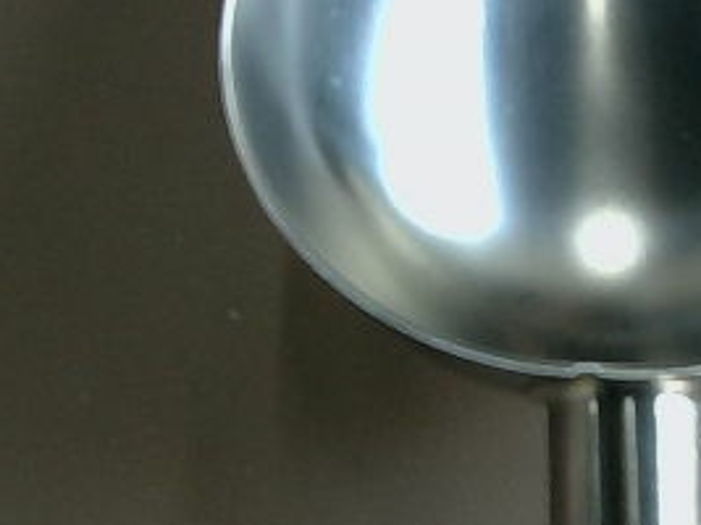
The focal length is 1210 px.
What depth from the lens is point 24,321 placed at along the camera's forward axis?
0.20 metres

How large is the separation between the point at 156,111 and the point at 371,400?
5.9cm

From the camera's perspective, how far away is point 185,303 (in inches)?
7.76

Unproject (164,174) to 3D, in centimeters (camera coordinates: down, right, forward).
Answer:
(-1.4, -2.9, 20.1)

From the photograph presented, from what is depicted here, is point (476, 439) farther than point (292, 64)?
Yes

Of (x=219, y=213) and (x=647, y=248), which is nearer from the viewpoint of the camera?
(x=647, y=248)

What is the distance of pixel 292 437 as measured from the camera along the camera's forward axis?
19.1cm

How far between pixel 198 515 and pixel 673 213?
94 mm

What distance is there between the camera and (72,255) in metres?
0.20

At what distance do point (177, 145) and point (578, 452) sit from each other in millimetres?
114

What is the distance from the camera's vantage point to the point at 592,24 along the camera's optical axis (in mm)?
144

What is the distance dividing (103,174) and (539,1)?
0.09 meters

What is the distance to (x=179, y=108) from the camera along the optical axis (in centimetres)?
20.1

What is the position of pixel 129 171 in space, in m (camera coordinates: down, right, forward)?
(-0.015, -0.035, 0.202)

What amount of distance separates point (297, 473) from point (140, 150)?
58 millimetres

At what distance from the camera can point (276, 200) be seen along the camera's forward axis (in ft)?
0.42

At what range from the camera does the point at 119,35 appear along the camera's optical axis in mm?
205

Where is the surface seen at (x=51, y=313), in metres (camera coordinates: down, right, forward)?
(0.008, -0.047, 0.201)

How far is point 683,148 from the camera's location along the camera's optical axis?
136 mm

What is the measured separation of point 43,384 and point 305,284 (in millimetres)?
44

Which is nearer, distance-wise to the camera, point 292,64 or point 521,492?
point 292,64
